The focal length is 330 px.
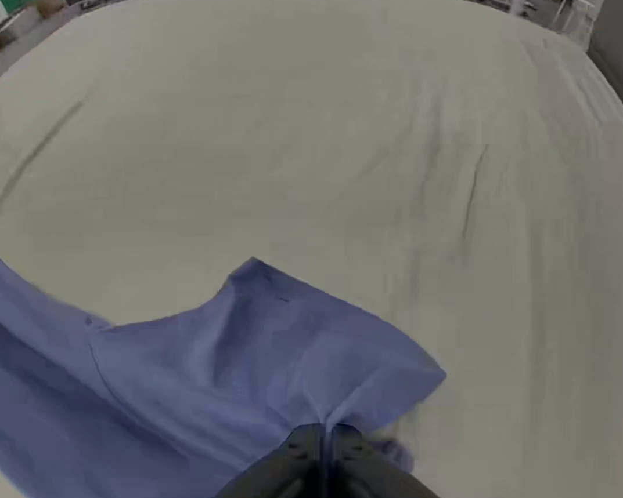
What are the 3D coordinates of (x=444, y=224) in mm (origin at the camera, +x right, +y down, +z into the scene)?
(123, -25, 291)

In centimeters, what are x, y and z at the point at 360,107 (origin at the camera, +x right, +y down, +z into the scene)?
(5.9, -17.8, 38.8)

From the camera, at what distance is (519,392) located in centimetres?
20.6

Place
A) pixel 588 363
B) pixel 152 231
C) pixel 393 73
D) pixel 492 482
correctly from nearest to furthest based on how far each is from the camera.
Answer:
pixel 492 482
pixel 588 363
pixel 152 231
pixel 393 73

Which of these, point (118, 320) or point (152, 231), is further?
point (152, 231)

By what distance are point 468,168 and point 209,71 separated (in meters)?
0.401

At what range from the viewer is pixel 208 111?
0.399 metres

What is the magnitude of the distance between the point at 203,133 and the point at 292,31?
32.6 centimetres

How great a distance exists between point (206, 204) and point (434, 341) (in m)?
0.241

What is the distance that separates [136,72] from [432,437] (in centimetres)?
67.9

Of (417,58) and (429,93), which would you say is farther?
(417,58)

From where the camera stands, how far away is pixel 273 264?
0.274 metres

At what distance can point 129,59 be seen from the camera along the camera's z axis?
0.541 meters

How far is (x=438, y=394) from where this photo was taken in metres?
0.211

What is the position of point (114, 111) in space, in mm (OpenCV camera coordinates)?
(-301, -220, 430)

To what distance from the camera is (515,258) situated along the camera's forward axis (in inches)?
10.61

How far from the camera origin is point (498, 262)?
0.879 ft

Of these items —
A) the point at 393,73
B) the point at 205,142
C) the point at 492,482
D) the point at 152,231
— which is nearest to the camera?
the point at 492,482

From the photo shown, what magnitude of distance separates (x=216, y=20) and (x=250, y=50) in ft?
0.771

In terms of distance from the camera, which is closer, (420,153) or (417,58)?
(420,153)

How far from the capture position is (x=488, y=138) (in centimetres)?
36.0

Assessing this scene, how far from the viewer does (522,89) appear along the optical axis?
0.438m

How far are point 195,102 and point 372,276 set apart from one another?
13.45 inches
